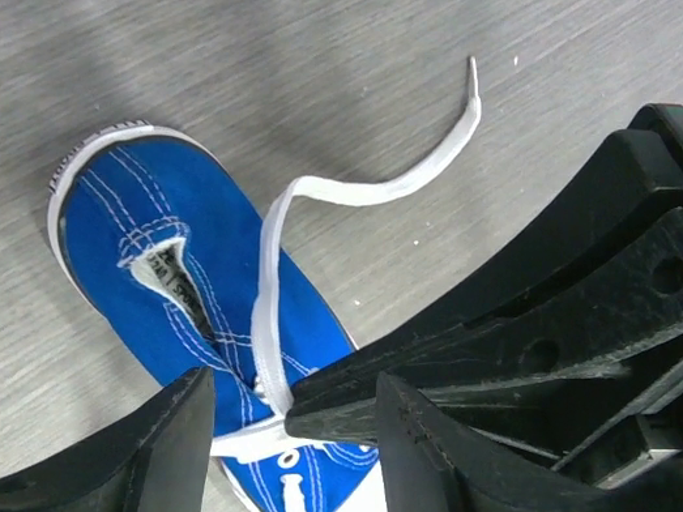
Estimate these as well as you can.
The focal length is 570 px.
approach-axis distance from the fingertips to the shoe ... 1.2 inches.
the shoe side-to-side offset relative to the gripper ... Left: 1.3 inches.
